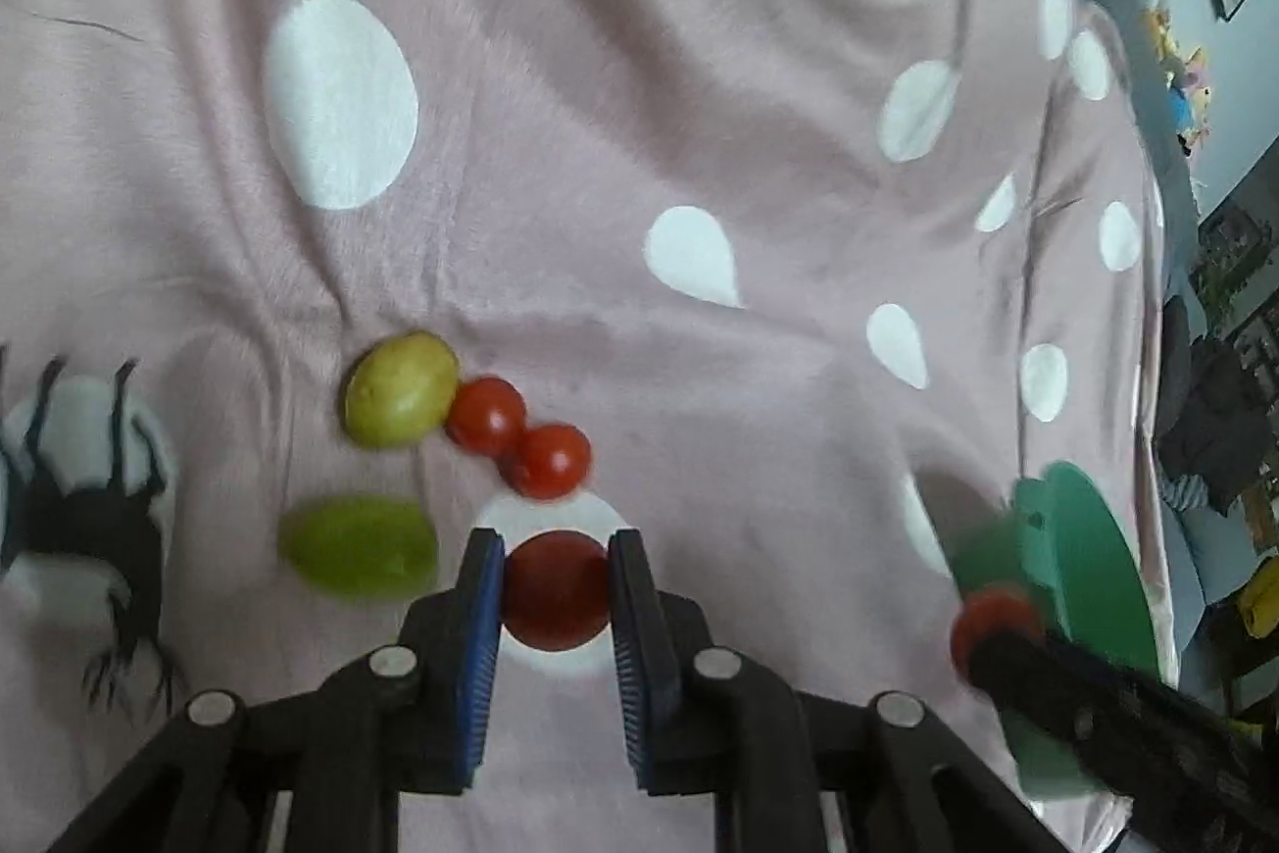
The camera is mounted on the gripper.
If the robot was trying to centre the yellow-green grape near (400,391), did its aim overshoot to the right?
=> Yes
If I push the yellow-green grape near (400,391) from its right side, will it move away from the centre or toward the centre of the photo?
=> Away from the centre
